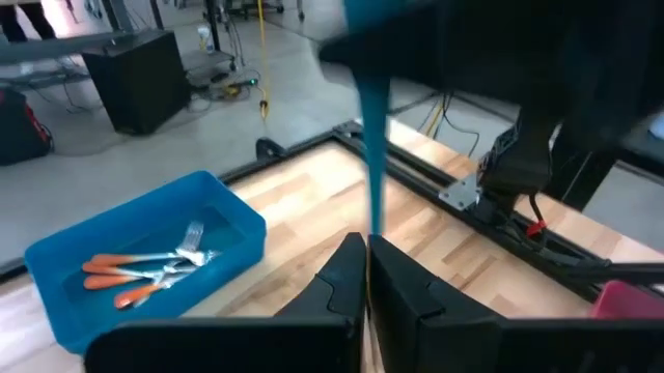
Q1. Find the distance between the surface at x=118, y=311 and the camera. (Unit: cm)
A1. It's 42.5 cm away.

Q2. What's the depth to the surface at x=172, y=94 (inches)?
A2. Close to 102.5 in.

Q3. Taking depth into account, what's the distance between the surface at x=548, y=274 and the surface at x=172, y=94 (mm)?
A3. It comes to 2777 mm.

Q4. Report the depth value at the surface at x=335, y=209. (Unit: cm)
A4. Roughly 58.9 cm.

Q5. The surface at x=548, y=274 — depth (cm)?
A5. Depth: 48.8 cm.

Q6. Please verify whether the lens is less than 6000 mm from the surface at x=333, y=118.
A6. yes

